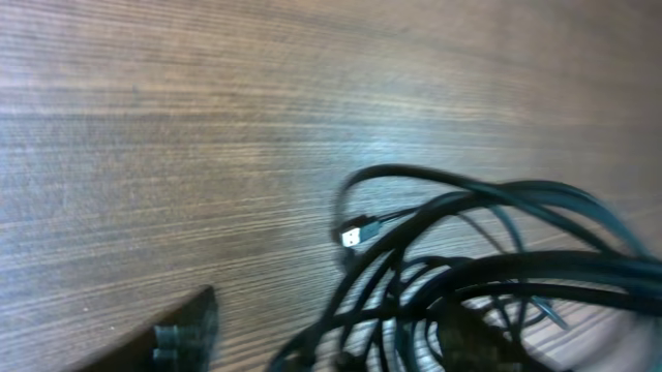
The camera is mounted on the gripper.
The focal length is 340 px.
Operator: Range to the spot at (204, 355)? In centimetres, please. A rough figure will do.
Robot: 9 cm
Operator: Between the spot at (553, 178) and the spot at (25, 61), which is at greater depth?
Robot: The spot at (553, 178)
Operator: Work out how far the spot at (61, 181) is from the spot at (42, 244). In centimetres, please. A rough figure will do.
Robot: 3 cm
